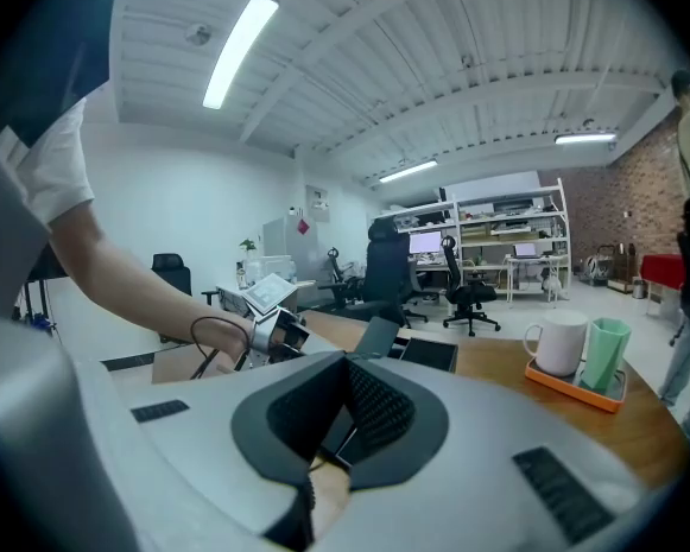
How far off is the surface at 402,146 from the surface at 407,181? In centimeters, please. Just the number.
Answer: 115
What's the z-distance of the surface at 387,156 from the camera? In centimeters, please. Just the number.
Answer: 309
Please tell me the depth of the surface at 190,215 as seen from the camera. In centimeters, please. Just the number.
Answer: 166
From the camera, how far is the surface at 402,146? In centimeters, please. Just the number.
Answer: 275
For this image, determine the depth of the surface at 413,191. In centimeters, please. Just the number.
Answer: 389
